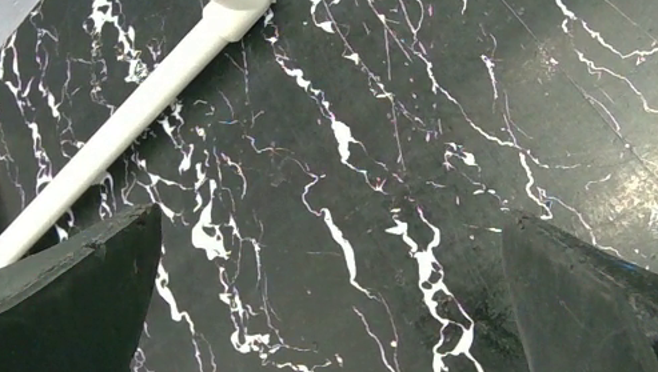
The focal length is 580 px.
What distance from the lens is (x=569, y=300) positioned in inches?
4.23

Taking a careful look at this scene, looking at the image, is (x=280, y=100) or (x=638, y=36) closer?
(x=638, y=36)

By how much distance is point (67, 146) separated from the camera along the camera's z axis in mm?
523

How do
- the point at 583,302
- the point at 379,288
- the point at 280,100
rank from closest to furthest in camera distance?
the point at 583,302 → the point at 379,288 → the point at 280,100

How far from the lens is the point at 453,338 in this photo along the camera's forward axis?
312 millimetres

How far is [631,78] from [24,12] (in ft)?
1.913

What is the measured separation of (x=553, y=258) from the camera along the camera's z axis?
4.52 inches

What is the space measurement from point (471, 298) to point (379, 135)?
11.0 cm

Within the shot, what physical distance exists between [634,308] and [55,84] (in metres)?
0.568

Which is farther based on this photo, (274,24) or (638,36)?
(274,24)

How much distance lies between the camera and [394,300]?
33.3 centimetres

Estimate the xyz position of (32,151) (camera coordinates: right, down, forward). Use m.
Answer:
(-0.282, -0.033, 0.551)

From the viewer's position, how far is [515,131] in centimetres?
30.9

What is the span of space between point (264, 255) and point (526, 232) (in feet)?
0.888

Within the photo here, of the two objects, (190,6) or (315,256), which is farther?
(190,6)

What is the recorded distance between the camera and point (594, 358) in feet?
0.319

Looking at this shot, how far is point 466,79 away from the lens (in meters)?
0.329

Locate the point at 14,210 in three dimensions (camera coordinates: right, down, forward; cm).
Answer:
(-29.9, 2.2, 55.2)

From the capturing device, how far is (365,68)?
0.366 m

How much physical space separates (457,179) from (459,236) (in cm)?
3.2

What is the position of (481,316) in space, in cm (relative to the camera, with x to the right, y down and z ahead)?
(8.0, 6.8, 30.6)

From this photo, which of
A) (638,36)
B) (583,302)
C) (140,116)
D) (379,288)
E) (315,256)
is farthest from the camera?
(140,116)

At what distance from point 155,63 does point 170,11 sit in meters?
0.046
